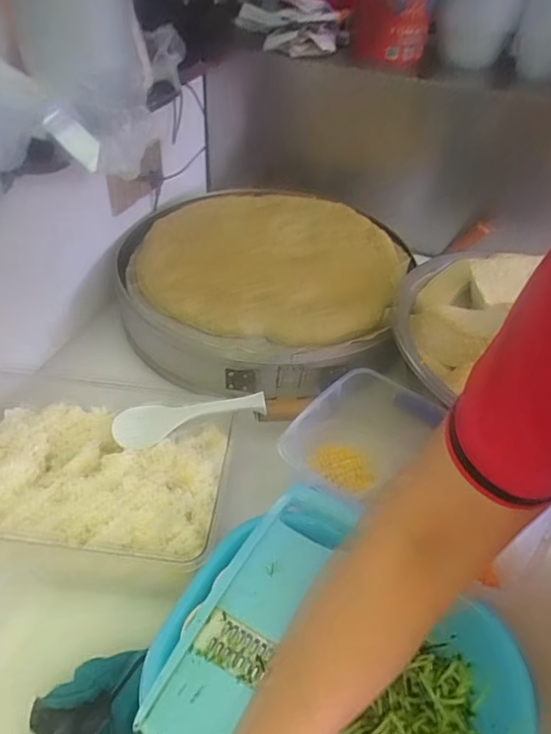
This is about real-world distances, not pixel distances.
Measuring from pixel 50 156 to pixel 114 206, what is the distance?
0.784 ft

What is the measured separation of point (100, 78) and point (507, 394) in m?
0.659

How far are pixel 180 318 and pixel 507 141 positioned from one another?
2.500 ft

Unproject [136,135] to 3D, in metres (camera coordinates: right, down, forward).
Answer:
(-0.200, -0.334, 0.754)

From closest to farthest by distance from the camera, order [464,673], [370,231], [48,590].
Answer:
[464,673] → [48,590] → [370,231]

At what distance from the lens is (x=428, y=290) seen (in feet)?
2.756

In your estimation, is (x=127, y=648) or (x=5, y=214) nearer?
(x=127, y=648)

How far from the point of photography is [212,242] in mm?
908

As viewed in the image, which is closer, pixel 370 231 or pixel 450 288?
pixel 450 288

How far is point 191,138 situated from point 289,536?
811 millimetres

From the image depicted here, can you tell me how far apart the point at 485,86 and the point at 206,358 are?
2.517ft

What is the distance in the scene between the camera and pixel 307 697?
33.8 centimetres

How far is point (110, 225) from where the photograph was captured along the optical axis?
0.896 metres

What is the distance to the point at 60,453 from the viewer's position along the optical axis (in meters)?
0.673

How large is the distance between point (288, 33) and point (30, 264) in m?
0.622

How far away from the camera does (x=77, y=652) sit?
0.556m

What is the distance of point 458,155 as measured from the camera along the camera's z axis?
3.494ft

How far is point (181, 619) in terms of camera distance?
472 mm

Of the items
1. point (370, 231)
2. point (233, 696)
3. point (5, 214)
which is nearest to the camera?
point (233, 696)

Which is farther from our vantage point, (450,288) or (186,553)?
(450,288)

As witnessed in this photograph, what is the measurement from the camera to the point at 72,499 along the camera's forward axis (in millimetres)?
610

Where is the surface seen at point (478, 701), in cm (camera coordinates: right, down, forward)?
(19.2, 31.6, 49.5)

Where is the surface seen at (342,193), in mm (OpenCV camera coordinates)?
(175, -453, 1367)
